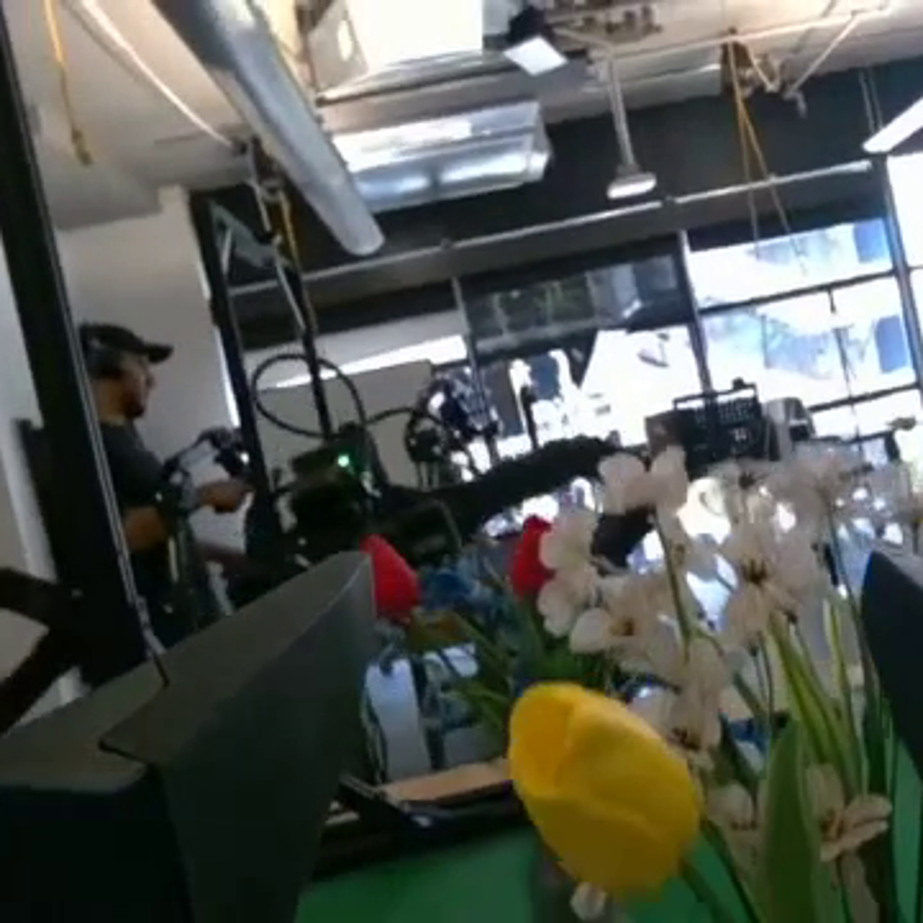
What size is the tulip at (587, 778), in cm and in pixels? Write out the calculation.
Physical size ≈ 4.6 cm
Edge pixels: (517, 708), (678, 869)
Size in the image = √((678 - 517)² + (869 - 708)²) = 228 px
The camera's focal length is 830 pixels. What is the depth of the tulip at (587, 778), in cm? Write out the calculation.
Depth = focal length · physical size / size in the image = 830 · 4.6 / 228 = 16.7 cm
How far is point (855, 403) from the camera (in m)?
5.008
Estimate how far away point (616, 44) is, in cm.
372.3
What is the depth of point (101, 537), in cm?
75.3
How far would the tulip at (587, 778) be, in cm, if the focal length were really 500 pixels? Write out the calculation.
Depth = focal length · physical size / size in the image = 500 · 4.6 / 228 = 10.1 cm
